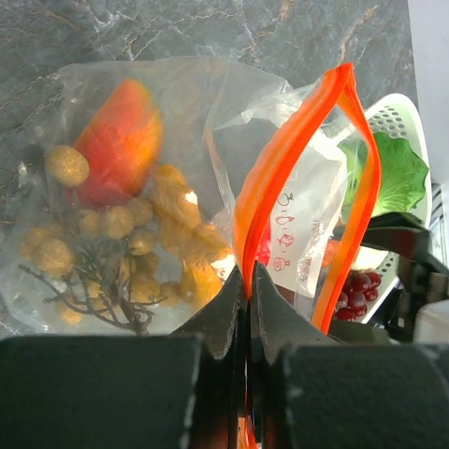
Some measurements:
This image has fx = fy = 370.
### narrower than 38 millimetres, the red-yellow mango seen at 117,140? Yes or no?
No.

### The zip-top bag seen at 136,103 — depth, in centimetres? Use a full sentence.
Seen from the camera, the zip-top bag seen at 136,103 lies at a depth of 30.5 centimetres.

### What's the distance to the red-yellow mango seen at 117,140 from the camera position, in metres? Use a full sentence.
The z-distance from the camera to the red-yellow mango seen at 117,140 is 0.284 metres.

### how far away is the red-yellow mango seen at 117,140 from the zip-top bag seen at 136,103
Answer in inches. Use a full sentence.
A string stretched from the zip-top bag seen at 136,103 to the red-yellow mango seen at 117,140 would measure 1.7 inches.

